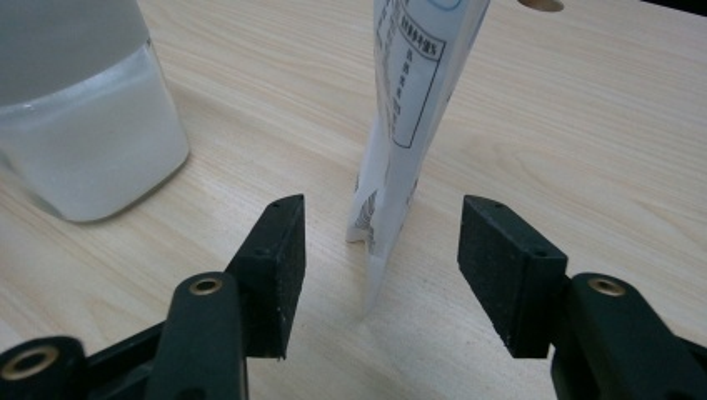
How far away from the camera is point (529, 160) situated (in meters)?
0.218

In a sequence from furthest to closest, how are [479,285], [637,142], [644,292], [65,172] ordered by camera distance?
1. [637,142]
2. [644,292]
3. [65,172]
4. [479,285]

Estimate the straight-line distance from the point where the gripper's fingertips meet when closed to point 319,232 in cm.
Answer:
6.9

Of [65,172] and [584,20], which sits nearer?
[65,172]

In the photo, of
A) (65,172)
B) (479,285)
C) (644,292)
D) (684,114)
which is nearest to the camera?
(479,285)

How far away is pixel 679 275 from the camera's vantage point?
6.86 inches

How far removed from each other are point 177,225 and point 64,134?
0.058m

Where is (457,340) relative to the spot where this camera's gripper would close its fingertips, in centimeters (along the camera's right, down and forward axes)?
(3.4, 5.1, 3.5)

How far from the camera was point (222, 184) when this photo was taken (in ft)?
0.625

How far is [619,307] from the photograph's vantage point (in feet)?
0.199

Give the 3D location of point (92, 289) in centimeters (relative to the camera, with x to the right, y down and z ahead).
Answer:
(-10.8, 3.7, 14.9)

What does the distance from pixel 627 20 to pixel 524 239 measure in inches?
16.68

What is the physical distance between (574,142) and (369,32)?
18.3 cm

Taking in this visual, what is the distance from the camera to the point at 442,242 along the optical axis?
0.177 meters

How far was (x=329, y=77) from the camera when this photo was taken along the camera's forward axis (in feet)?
0.852

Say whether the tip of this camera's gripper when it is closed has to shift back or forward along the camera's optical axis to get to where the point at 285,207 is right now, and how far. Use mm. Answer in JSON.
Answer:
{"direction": "back", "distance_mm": 20}

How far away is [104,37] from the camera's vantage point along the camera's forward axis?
128 mm

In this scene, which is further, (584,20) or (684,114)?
(584,20)

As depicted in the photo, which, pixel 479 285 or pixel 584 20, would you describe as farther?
pixel 584 20

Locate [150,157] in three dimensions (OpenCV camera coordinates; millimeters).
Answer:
(-96, -20, 171)

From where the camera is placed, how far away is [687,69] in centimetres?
30.7

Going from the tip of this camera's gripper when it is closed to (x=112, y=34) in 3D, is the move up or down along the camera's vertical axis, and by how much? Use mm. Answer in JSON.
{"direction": "up", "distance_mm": 67}

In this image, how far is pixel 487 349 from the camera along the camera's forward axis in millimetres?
146

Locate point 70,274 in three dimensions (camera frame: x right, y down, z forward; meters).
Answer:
(-0.120, 0.032, 0.153)

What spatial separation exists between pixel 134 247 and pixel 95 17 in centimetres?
9.4

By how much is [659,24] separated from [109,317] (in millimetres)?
515

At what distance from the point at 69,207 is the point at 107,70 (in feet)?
0.211
